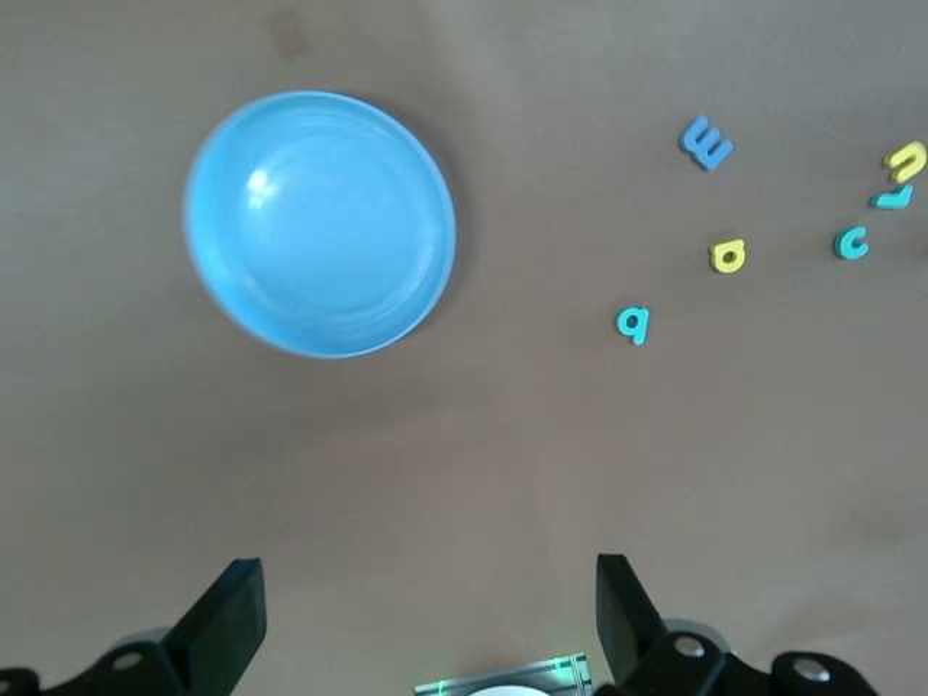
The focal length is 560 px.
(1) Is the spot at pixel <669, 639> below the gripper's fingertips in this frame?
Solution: Yes.
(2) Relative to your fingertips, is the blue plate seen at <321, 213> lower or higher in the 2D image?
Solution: In the 2D image, the blue plate seen at <321, 213> appears higher than the fingertips.
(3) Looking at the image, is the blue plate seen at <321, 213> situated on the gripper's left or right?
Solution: I'd say left.
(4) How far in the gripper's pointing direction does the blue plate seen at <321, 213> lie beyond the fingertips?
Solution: Approx. 28.3 cm.
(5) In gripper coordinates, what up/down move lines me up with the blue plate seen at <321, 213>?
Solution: You'd move 14.7 cm up.
